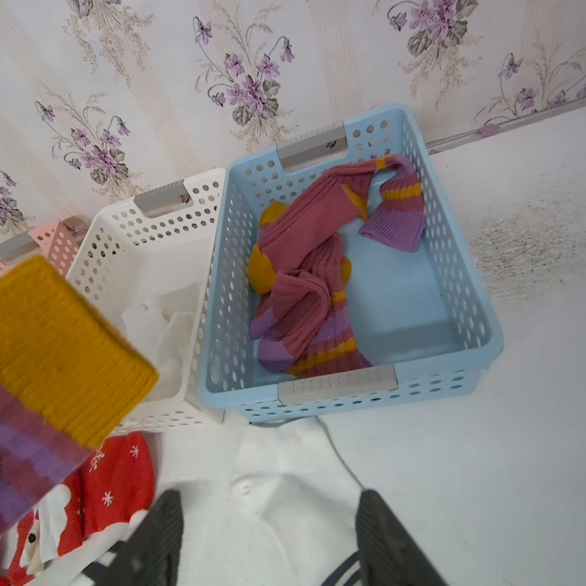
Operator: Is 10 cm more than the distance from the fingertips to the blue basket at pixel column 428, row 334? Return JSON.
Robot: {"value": false}
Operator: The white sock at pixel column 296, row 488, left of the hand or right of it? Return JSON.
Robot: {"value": "right"}
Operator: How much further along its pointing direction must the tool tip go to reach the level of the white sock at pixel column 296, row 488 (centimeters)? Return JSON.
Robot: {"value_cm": 13.2}
